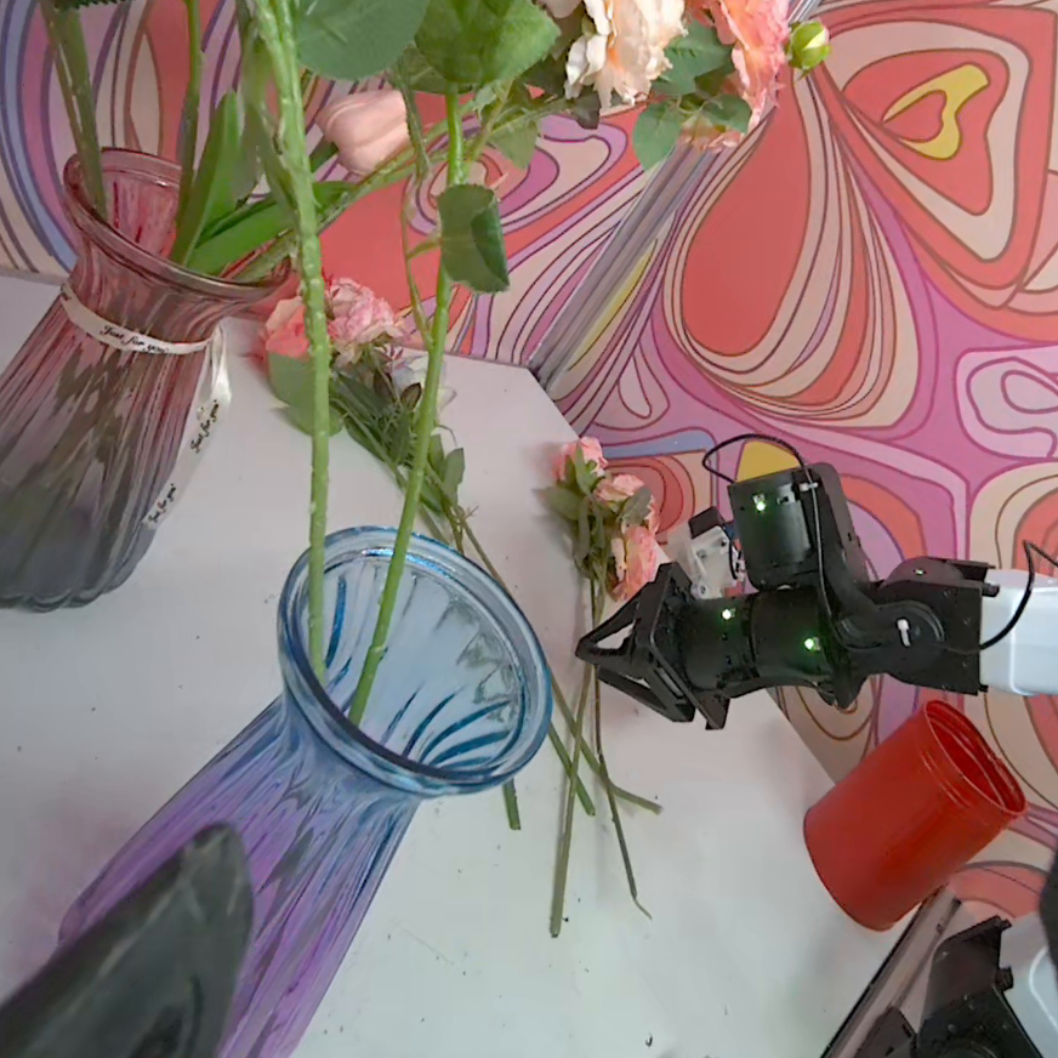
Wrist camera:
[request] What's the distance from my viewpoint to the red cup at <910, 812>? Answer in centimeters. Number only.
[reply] 64.7
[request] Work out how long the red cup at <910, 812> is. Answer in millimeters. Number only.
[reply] 185
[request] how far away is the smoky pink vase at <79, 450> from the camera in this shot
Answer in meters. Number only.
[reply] 0.392
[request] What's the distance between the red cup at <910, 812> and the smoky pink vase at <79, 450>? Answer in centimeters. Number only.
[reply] 61.4
